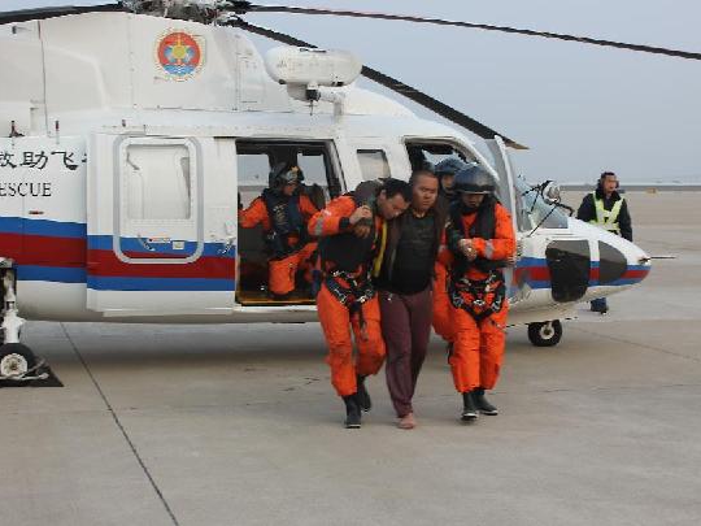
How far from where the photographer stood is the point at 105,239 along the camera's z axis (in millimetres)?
8508

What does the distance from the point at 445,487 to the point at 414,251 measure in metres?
1.75

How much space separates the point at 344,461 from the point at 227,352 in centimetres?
396

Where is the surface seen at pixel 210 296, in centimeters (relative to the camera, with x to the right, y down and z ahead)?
(-107, 26, 882)

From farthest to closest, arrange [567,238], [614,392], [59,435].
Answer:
1. [567,238]
2. [614,392]
3. [59,435]

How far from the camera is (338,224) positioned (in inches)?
265

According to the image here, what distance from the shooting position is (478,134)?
986cm

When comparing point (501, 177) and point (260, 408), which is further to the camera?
point (501, 177)

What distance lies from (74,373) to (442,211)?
3431 millimetres

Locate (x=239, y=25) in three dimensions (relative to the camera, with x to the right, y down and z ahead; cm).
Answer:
(-91, -194, 943)

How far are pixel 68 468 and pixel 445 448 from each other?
2052mm

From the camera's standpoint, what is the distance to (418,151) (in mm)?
9964

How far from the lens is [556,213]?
9.98 metres

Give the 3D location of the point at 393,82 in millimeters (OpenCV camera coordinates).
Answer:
(354, -1469, 9392)

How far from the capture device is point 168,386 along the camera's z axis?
327 inches

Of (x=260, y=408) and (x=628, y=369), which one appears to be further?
(x=628, y=369)

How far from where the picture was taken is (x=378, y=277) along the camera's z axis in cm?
699

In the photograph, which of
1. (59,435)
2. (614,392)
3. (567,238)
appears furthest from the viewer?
(567,238)

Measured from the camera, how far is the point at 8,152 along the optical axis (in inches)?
337

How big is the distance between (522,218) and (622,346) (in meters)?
1.71

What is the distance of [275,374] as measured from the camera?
29.1ft

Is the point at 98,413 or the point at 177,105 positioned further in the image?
the point at 177,105

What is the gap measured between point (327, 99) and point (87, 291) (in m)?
2.48
